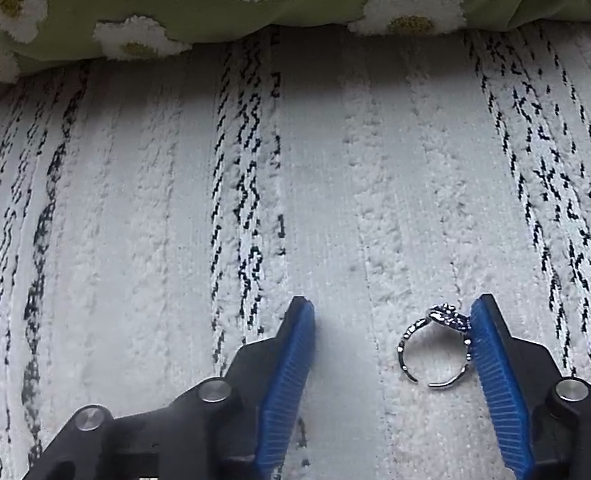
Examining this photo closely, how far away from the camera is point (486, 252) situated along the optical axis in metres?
0.13

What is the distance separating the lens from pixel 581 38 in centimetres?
15.2

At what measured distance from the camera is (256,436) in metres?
0.07

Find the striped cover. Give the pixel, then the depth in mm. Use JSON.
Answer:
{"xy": [388, 168], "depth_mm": 147}

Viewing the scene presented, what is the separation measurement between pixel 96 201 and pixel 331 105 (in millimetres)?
105

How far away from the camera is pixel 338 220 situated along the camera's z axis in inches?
5.66

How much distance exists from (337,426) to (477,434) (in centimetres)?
4.1

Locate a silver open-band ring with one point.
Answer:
[435, 350]

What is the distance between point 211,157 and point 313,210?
4.8 centimetres

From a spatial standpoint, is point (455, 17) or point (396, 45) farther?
point (396, 45)

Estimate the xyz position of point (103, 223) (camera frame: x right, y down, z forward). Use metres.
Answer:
(-0.078, -0.005, 0.165)

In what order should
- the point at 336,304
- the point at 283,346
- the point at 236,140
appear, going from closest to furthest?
the point at 283,346 → the point at 336,304 → the point at 236,140

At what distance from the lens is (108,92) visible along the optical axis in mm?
195

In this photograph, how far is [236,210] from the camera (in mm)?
154

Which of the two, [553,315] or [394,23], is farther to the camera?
[394,23]

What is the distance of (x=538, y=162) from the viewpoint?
5.33 inches

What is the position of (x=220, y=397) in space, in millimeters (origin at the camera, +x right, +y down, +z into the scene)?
(-16, 31, 81)

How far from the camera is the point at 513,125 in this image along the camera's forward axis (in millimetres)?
143

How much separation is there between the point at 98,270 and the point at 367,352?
0.10m
